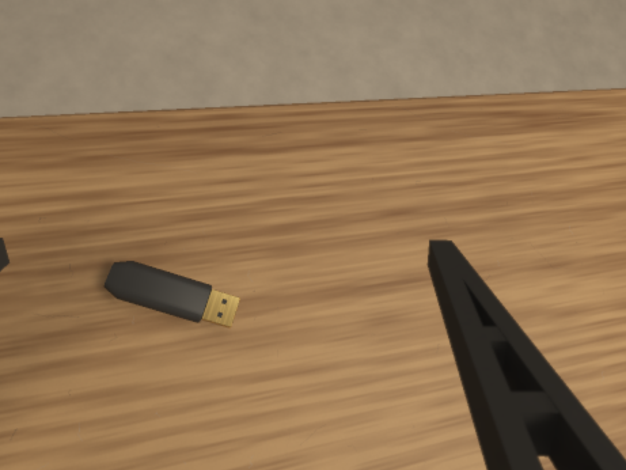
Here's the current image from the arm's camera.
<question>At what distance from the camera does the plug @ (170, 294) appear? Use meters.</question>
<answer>I'd estimate 0.203 meters.</answer>
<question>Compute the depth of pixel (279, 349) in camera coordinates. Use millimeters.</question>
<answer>Estimated at 215 millimeters.</answer>
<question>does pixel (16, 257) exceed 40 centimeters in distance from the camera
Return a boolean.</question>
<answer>False</answer>
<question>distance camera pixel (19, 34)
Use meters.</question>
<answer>About 0.990 meters from the camera.</answer>
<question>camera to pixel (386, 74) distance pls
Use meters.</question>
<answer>Roughly 1.158 meters from the viewpoint.</answer>
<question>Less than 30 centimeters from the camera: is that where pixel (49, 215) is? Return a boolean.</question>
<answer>True</answer>
